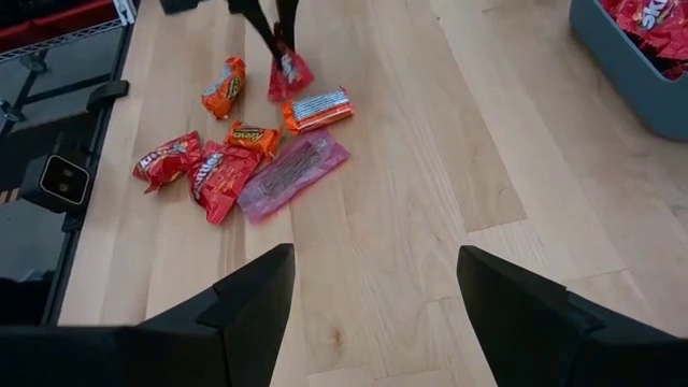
Prompt: Tell me the gap between the fingertips and the orange-wrapped candy at (220, 95).
Response: Approx. 33.7 cm.

Prompt: Tell me the gap between the fingertips and the red candy packet at (170, 160).
Response: Approx. 31.1 cm.

Prompt: Tell me the gap between the fingertips and the orange candy at (256, 139).
Response: Approx. 26.5 cm.

